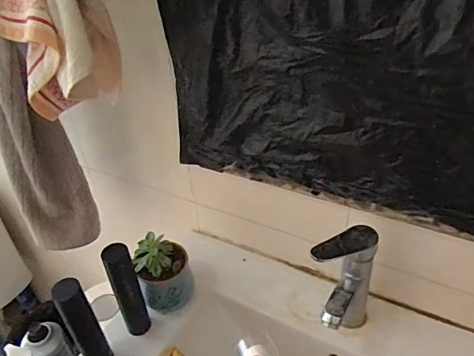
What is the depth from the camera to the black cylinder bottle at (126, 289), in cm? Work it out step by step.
Edge pixels: (111, 243), (141, 335)
Actual size parallel to the image plane ≈ 15.5 cm
Apparent size = √((141 - 111)² + (335 - 243)²) = 97 px
Focal length ≈ 430 px
Depth = focal length × actual size / apparent size = 430 × 15.5 / 97 = 68.7 cm
